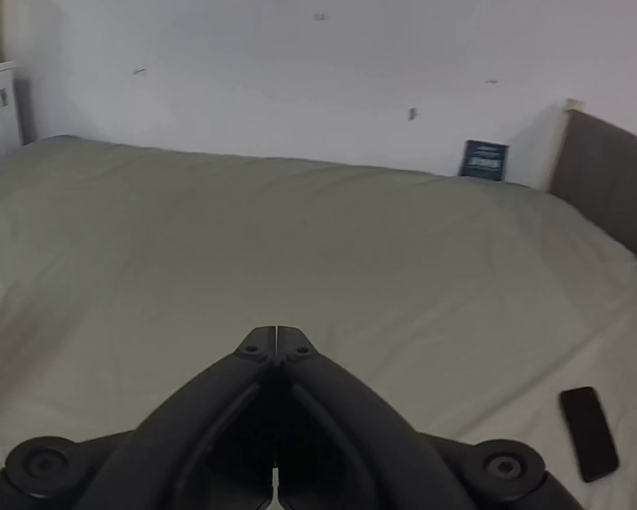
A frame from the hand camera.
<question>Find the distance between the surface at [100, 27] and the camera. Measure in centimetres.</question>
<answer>82.5 cm.</answer>
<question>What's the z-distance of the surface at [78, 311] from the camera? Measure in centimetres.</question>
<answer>40.7 cm.</answer>
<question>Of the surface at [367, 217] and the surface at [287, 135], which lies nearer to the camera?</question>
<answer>The surface at [367, 217].</answer>
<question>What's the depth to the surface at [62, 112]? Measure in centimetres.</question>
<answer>101.3 cm.</answer>
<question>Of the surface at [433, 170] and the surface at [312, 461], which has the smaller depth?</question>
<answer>The surface at [312, 461].</answer>
